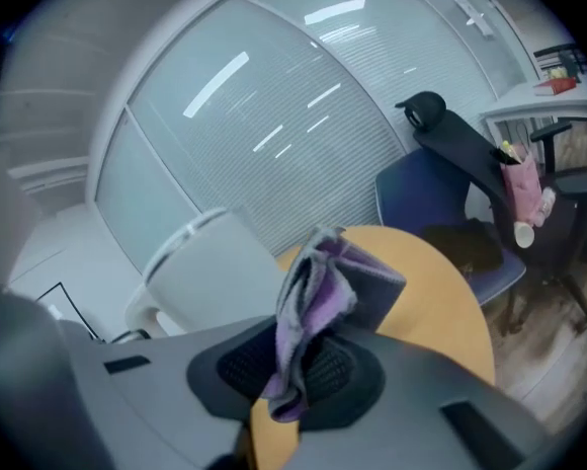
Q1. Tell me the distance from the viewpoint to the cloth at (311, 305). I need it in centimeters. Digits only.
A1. 8.2

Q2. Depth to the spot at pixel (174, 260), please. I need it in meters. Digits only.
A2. 0.102

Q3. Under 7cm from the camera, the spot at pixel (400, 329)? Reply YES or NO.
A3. NO

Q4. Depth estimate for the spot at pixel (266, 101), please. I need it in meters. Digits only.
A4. 0.592

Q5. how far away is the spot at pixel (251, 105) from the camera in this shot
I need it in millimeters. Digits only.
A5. 603

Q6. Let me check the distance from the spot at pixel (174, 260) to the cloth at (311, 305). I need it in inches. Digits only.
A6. 4.3

